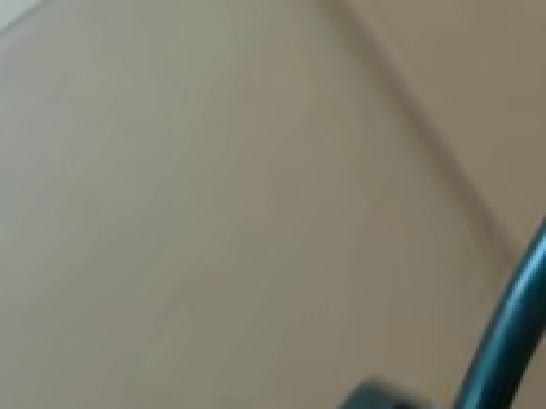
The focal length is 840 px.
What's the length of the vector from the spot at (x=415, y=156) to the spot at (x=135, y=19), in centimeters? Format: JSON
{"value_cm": 35.2}
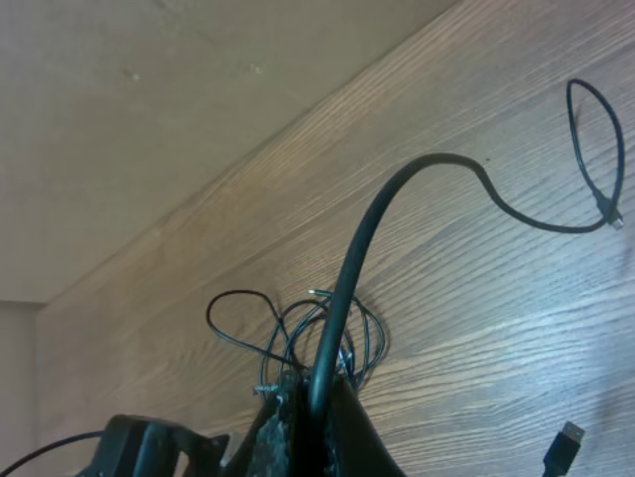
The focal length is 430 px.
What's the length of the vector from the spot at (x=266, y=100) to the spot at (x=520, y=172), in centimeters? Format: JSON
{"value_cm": 34.9}
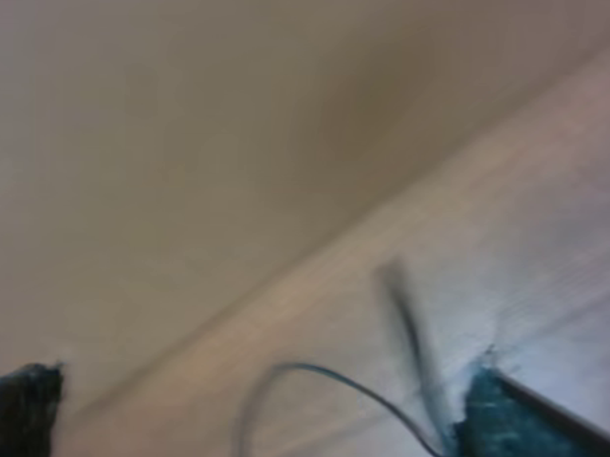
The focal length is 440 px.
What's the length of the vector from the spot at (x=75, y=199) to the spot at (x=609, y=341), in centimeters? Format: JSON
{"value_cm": 37.8}
